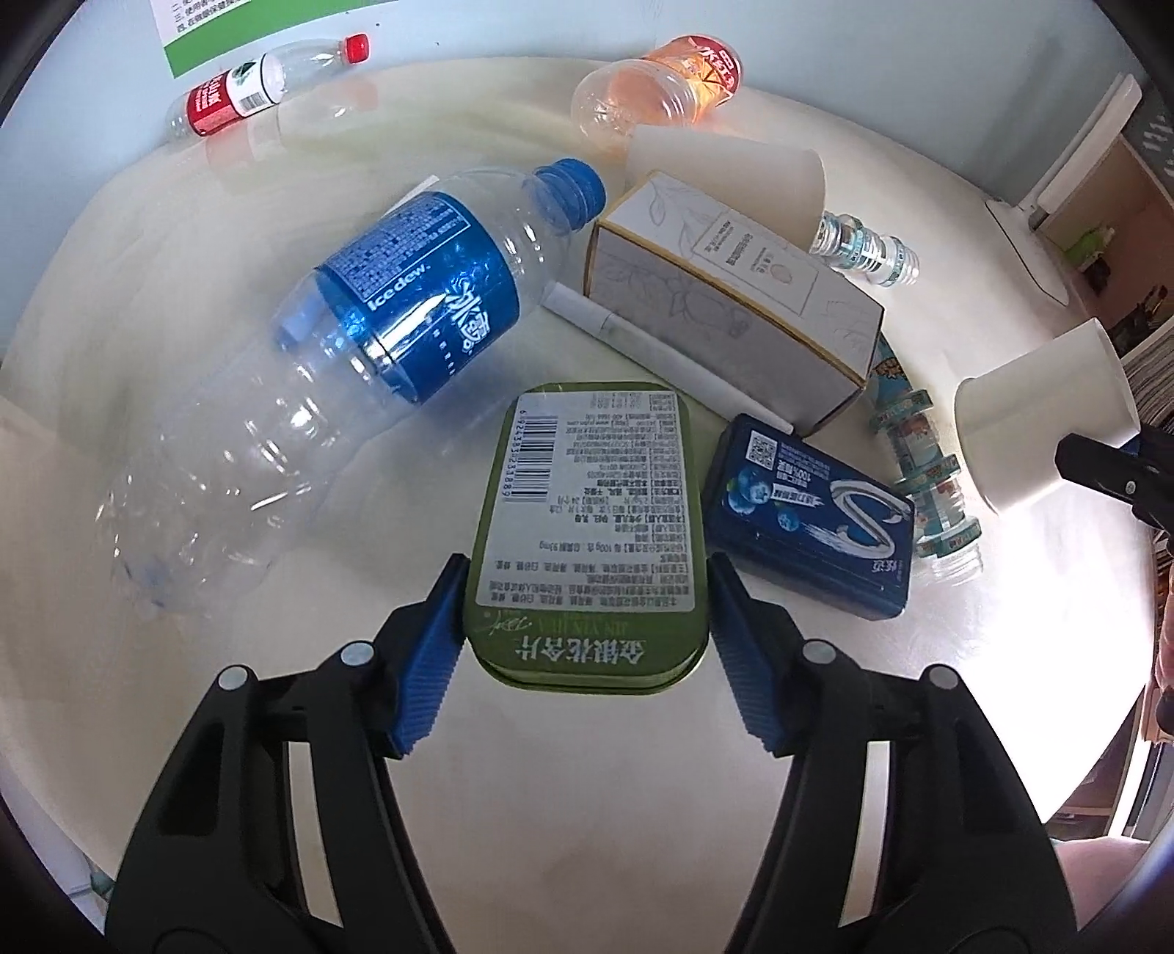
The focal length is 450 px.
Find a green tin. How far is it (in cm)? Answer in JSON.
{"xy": [588, 529], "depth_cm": 9.8}
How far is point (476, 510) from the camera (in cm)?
14.0
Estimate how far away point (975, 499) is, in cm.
15.8
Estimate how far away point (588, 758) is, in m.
0.12
